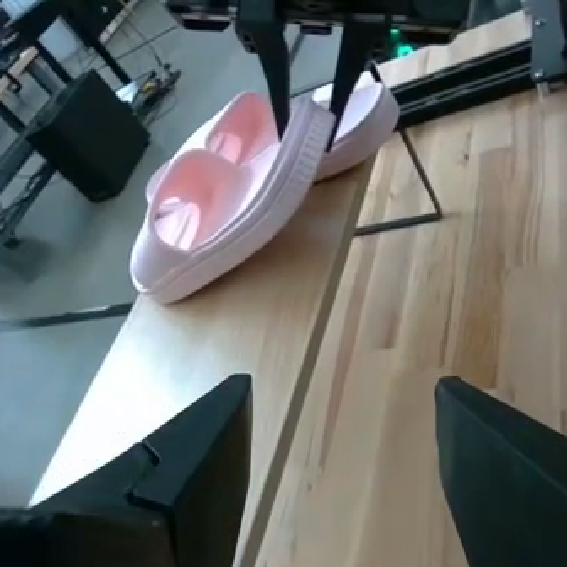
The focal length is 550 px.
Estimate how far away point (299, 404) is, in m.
0.319
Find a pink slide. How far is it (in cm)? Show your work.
Location: (233, 184)
Endpoints: (137, 285), (313, 103)
Span in the image = sqrt((313 - 137)^2 + (285 - 103)^2) = 253 px
True span: about 18.5 cm
Distance from the camera = focal length * true span / span in the image = 550 * 18.5 / 253 = 40.2 cm
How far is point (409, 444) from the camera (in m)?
0.423
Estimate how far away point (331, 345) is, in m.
0.530
